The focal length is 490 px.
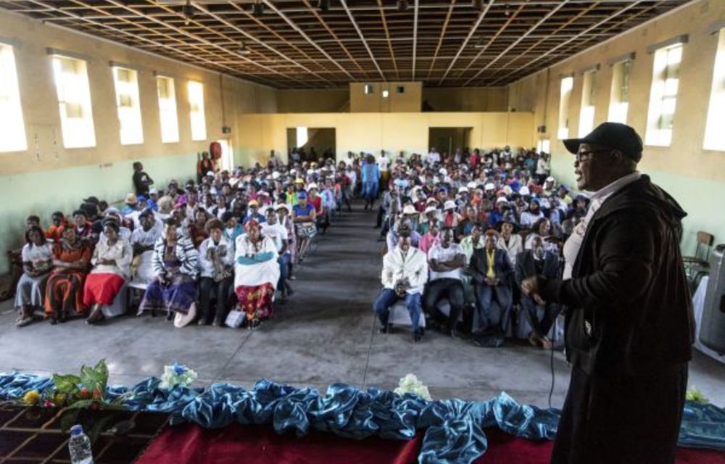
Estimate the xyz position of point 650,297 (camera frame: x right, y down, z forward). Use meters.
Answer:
(0.95, 0.22, 1.61)

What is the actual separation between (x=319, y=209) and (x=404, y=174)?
12.1ft

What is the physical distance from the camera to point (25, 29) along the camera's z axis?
836cm

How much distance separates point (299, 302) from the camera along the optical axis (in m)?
6.50

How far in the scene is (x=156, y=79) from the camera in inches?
503

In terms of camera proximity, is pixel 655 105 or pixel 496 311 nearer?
pixel 496 311

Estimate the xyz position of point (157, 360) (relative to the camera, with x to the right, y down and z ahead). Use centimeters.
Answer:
(-203, 128, 486)

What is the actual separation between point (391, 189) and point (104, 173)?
20.6 ft

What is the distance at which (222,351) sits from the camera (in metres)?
5.08

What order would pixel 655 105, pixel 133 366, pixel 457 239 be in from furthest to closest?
pixel 655 105, pixel 457 239, pixel 133 366

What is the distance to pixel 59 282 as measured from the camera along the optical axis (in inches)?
232

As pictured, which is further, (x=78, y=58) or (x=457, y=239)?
(x=78, y=58)

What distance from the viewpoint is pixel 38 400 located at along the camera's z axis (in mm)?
2943

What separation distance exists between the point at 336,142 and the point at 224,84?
456 cm

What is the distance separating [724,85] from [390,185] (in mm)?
7154

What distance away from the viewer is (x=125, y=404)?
314 cm

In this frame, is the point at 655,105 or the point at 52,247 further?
the point at 655,105

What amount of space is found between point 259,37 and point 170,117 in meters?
4.59

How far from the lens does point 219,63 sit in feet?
48.0

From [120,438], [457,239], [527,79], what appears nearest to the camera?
[120,438]

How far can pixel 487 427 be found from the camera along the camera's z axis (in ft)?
10.2

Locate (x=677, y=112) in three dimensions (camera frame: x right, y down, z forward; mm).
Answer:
(5027, -1915, 7824)

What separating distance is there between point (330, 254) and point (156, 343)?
161 inches
